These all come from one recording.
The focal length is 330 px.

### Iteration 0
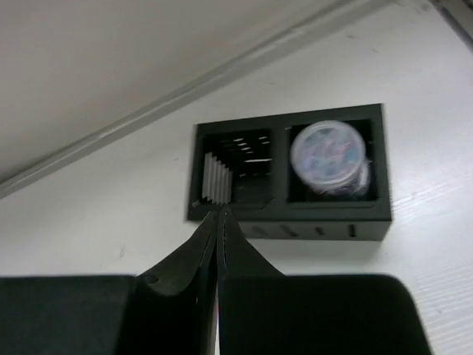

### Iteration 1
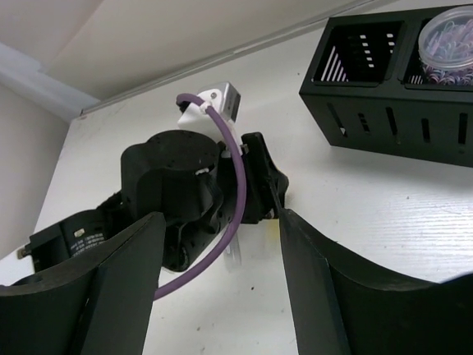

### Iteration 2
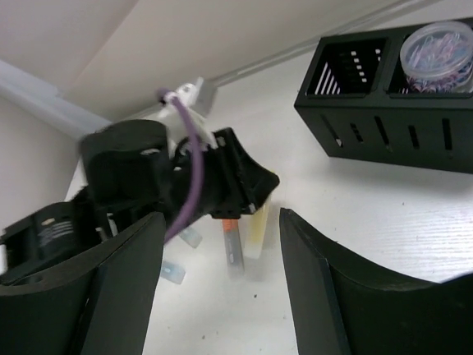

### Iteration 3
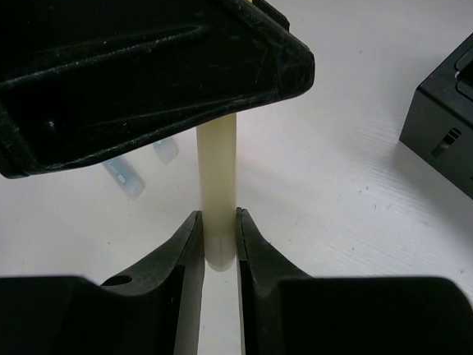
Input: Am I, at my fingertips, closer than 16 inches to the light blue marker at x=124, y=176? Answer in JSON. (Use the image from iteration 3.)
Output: {"result": true}
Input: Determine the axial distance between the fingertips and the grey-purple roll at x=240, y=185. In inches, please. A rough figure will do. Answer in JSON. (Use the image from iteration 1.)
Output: {"result_in": 4}
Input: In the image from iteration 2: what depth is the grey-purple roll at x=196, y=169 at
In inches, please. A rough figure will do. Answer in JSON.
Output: {"result_in": 12}
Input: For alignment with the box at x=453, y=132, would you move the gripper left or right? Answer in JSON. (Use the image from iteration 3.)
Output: {"result": "right"}
